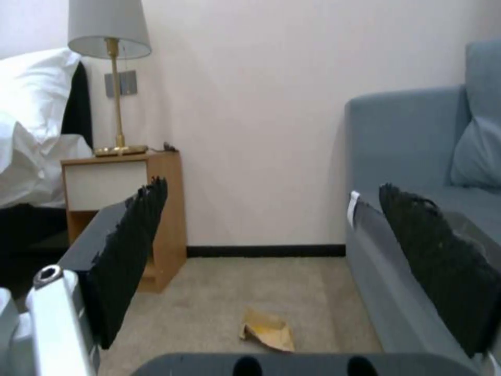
### What would a ruler say the tan paper seen at (270, 329) is, lengthwise?
Approx. 15.8 cm

### What's the camera's distance to the tan paper seen at (270, 329)?
Approx. 76.3 cm

